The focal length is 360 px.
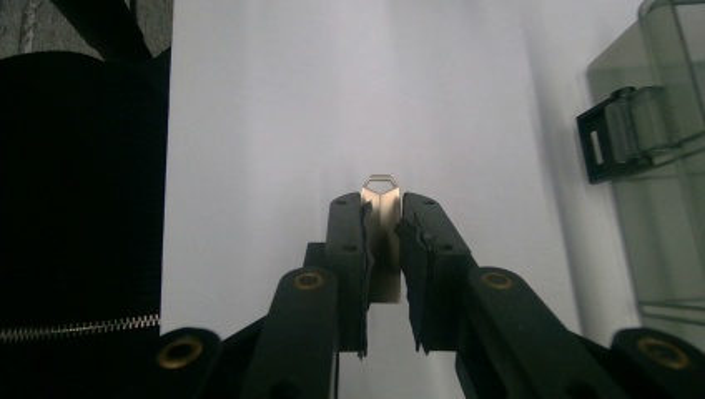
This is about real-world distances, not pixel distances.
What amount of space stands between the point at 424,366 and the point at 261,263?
0.069 metres

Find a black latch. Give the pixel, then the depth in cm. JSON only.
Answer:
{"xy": [621, 132], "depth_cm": 11.5}

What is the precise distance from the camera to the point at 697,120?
0.323ft

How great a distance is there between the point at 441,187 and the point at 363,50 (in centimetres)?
6.5

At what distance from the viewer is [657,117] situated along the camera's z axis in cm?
10.6

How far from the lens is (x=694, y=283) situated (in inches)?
4.06

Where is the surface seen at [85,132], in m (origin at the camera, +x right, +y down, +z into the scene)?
(-0.145, -0.037, 0.195)

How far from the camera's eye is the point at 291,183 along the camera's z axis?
0.456 ft

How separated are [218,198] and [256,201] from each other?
0.015 meters

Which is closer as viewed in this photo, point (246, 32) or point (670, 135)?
point (670, 135)

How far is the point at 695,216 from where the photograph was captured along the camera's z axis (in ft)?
0.329

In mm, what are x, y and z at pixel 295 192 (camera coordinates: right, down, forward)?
(-22, -3, 138)

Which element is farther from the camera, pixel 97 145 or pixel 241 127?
pixel 97 145

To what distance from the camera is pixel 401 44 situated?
0.491 feet

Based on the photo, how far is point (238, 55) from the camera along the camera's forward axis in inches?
5.87

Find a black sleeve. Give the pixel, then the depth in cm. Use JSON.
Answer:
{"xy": [75, 192], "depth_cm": 17.7}

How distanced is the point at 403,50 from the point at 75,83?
0.194 m

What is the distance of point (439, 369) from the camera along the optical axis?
12.6 cm

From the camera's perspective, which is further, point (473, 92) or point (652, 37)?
point (473, 92)
